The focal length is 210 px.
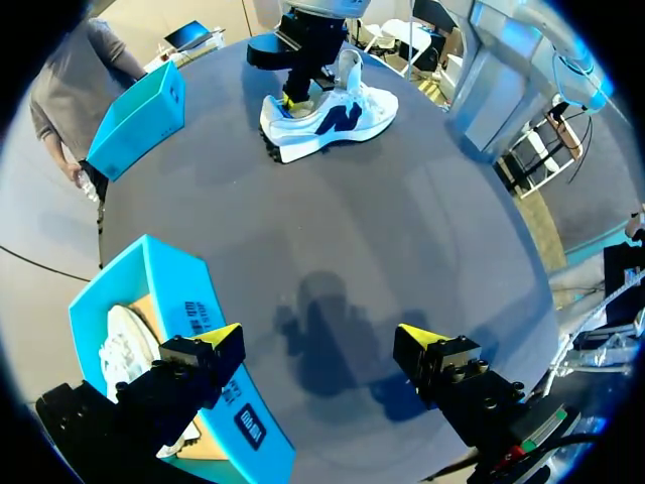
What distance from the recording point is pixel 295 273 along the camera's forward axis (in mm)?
312

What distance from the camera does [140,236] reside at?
1.120ft

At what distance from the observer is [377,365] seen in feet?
0.888

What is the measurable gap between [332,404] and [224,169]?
455 mm

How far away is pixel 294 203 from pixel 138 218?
14.85 inches

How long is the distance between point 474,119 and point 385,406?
91.0 centimetres

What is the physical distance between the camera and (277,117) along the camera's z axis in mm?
281

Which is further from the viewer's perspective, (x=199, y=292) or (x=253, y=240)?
(x=253, y=240)

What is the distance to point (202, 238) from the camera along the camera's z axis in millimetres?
333

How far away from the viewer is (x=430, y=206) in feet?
1.102

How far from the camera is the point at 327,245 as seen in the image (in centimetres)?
32.3

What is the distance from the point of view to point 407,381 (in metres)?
0.260

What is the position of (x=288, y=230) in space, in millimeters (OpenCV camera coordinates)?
(-50, -26, 331)

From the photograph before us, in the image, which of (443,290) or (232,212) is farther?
(232,212)

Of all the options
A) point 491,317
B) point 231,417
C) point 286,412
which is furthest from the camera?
point 491,317

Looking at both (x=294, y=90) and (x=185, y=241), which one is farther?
(x=185, y=241)

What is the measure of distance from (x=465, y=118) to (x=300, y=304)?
861 mm

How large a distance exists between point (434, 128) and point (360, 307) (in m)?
0.430

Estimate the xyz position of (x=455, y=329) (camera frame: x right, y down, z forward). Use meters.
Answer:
(0.218, 0.134, 0.278)

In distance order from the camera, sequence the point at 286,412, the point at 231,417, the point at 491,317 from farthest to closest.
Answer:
the point at 491,317 > the point at 286,412 > the point at 231,417

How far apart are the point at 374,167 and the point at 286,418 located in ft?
1.479

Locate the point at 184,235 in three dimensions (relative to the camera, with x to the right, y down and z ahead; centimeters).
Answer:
(-25.1, -2.1, 33.6)

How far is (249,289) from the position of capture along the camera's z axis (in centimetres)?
30.7
